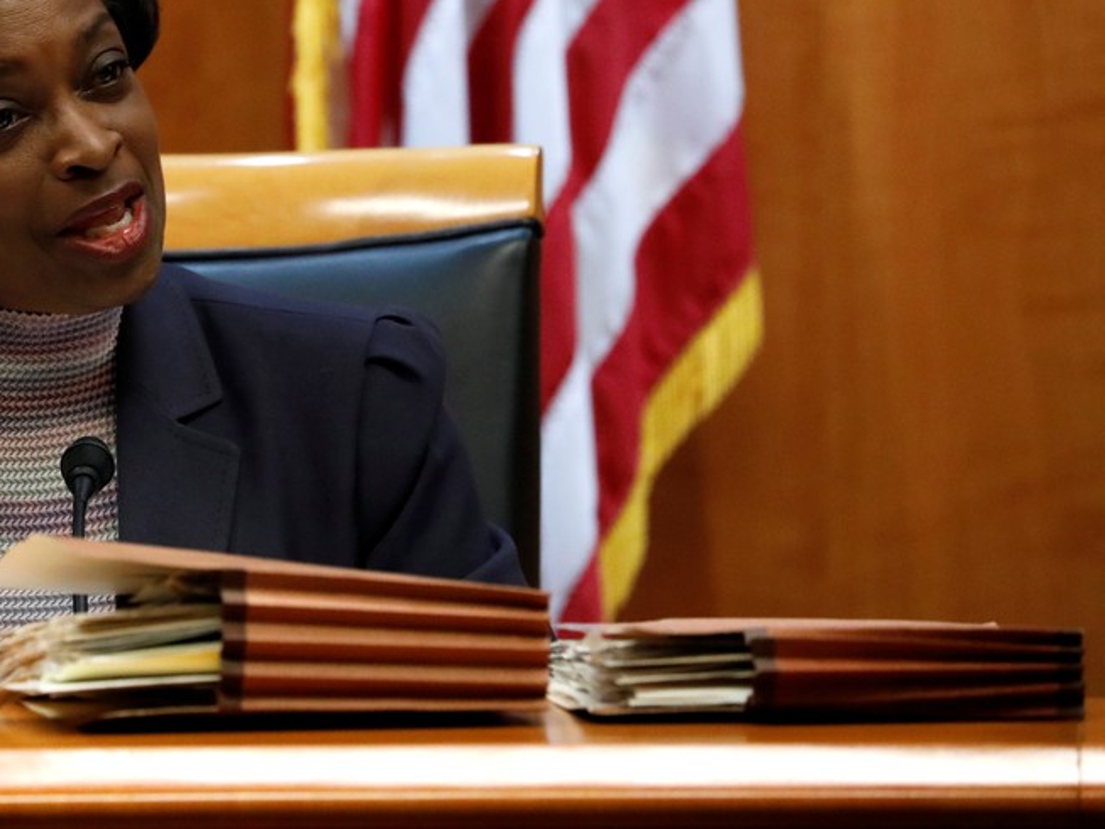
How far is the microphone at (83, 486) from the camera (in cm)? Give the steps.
Opposite edges: (86, 436), (86, 611)
Physical span across the line of sight ≈ 8.8 cm
Apparent span = 611 − 436 = 175 px
Focal length ≈ 8690 px
Depth = focal length × physical span ÷ apparent span = 8690 × 8.8 ÷ 175 = 437.0 cm
